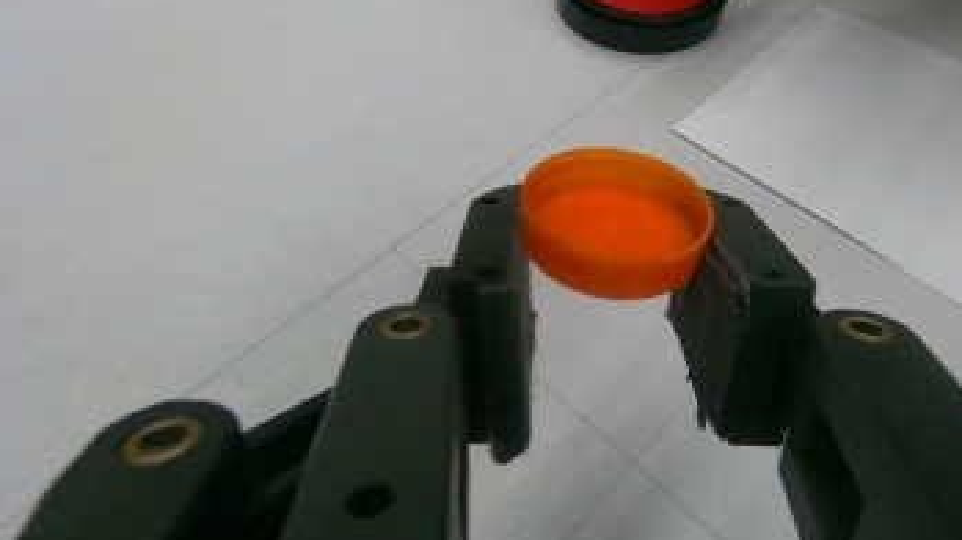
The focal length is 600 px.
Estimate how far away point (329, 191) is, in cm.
18.7
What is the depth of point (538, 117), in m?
0.209
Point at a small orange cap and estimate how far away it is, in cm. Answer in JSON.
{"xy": [616, 235], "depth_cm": 10.1}
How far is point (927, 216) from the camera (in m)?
0.190
